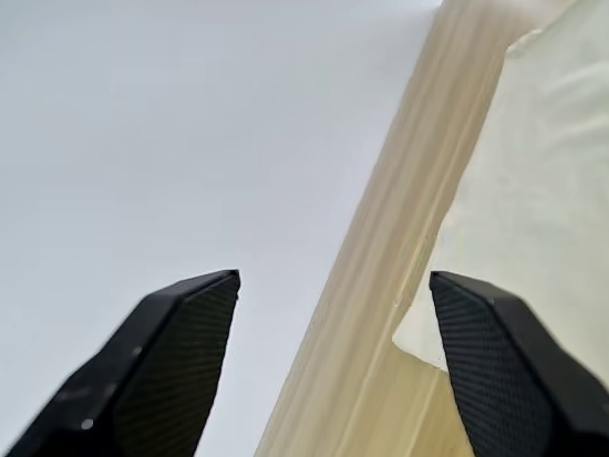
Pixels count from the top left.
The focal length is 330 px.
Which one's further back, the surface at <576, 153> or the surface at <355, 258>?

surface at <355, 258>

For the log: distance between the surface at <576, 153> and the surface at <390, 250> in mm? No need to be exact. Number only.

235

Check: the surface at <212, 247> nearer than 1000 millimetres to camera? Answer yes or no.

yes

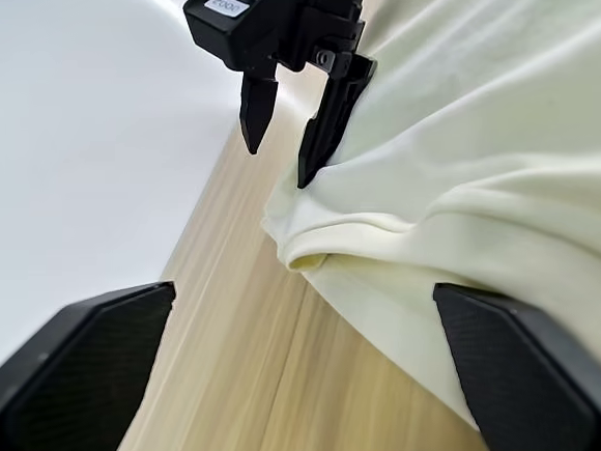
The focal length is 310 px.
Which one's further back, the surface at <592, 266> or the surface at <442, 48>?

surface at <442, 48>

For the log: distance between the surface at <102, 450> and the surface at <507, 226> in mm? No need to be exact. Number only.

106

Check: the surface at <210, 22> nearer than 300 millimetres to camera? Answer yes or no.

yes

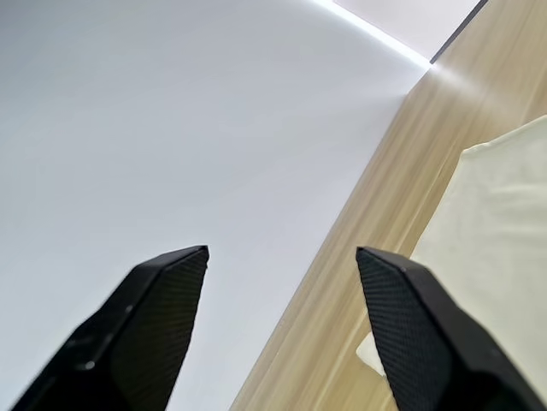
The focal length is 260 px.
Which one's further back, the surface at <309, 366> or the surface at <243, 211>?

surface at <243, 211>

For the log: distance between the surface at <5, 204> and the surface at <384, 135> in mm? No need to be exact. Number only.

961

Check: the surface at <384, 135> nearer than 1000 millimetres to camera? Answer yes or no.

yes

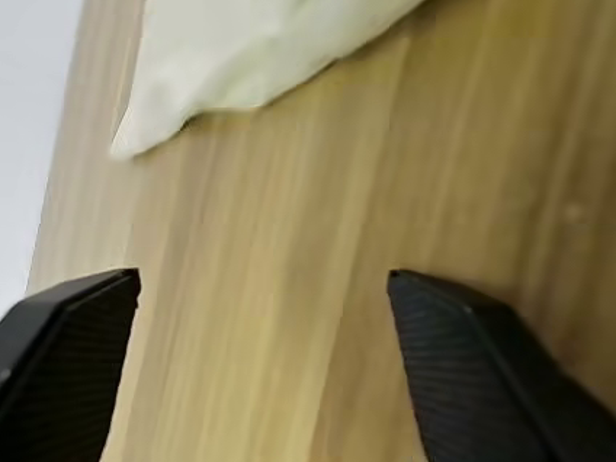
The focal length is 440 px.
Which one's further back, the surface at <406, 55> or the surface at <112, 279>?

surface at <406, 55>

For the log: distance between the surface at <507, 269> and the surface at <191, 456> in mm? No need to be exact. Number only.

152

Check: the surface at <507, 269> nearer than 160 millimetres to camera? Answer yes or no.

yes

